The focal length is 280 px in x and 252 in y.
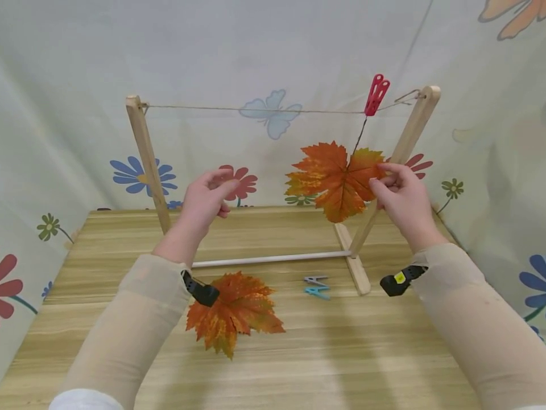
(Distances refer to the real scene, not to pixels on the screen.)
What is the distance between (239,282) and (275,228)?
0.676ft

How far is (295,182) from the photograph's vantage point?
502mm

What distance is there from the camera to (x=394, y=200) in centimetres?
41.6

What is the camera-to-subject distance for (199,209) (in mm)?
396

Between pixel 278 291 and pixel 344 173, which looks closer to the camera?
pixel 344 173

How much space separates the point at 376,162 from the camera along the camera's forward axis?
0.458 meters

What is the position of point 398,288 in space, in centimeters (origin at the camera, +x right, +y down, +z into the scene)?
(18.0, 13.3, 41.4)

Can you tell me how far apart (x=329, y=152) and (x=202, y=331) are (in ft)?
1.481

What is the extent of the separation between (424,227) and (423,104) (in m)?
0.186

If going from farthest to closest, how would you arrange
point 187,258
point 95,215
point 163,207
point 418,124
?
point 95,215 > point 163,207 > point 418,124 > point 187,258

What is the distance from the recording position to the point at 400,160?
17.90 inches

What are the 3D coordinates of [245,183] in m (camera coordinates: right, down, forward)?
(-0.075, -0.062, 0.738)

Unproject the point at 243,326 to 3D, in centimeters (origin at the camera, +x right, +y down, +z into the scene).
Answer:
(-6.0, 27.3, 56.3)

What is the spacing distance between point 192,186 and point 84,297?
43.8 centimetres

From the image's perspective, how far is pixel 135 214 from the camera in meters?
0.786

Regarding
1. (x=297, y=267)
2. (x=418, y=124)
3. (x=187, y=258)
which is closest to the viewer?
(x=187, y=258)

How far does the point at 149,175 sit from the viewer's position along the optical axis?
0.406m

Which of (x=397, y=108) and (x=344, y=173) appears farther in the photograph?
(x=397, y=108)

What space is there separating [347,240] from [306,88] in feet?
1.361

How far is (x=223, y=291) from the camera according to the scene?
1.962 ft

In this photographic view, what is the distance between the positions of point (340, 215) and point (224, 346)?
1.179ft

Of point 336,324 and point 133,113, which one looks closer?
point 133,113

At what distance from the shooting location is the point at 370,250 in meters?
0.717
